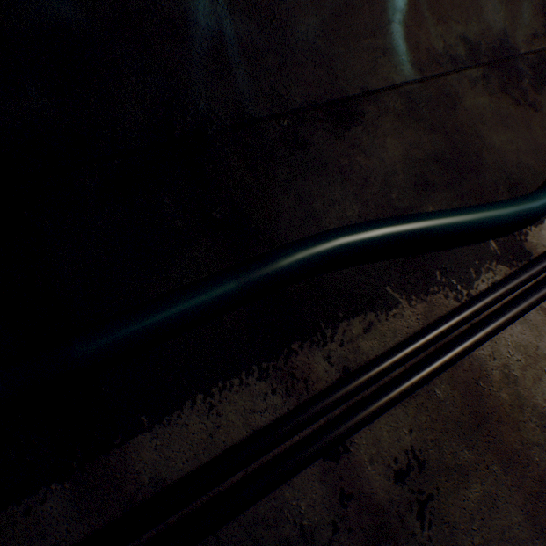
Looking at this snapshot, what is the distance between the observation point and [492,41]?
66.1 inches

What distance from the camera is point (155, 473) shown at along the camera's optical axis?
2.74 ft

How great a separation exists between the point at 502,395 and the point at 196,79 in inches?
69.4

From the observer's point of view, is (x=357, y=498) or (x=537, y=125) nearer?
(x=357, y=498)

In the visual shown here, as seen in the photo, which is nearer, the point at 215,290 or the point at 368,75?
the point at 215,290

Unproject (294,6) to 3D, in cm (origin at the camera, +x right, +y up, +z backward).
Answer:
(9, 117, -124)

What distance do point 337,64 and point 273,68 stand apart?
1.08ft

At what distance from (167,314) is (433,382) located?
102 centimetres

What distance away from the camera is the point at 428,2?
1.51 meters

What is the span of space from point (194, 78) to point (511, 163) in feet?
5.49

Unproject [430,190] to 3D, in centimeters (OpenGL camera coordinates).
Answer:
(76, 40, -136)

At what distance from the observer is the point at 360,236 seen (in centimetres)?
104

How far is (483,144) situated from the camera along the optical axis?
5.01 feet

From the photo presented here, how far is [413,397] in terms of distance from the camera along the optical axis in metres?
1.06

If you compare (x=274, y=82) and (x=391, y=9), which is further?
(x=391, y=9)

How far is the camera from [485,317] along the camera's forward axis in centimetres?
123

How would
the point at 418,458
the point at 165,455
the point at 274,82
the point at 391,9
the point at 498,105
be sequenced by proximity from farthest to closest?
the point at 498,105, the point at 391,9, the point at 274,82, the point at 418,458, the point at 165,455

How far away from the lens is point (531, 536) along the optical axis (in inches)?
39.1

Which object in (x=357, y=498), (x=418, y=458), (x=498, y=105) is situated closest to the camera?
(x=357, y=498)

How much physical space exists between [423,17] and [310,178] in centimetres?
118

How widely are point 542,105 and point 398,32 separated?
1.06 m

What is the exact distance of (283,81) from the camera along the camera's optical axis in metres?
1.24

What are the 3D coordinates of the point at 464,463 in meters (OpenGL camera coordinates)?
(0.70, -0.70, -1.03)
